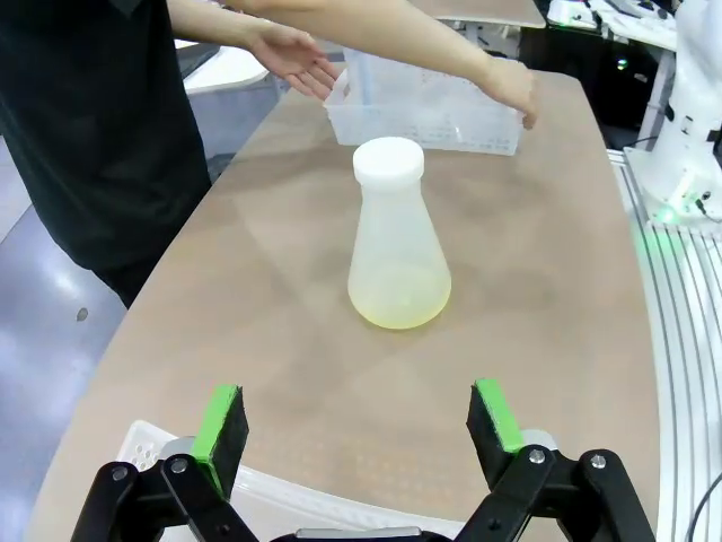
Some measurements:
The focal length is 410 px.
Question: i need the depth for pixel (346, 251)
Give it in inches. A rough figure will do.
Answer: 18 in or so.

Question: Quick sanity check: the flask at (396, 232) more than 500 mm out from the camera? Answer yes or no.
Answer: no

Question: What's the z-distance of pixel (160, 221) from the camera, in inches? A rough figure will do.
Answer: Estimated at 21 in.

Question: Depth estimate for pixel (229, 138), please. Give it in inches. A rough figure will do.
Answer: That's 96 in.

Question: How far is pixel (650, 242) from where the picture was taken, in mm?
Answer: Looks like 580 mm.

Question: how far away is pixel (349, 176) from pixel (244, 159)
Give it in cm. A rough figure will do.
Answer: My estimate is 19 cm.

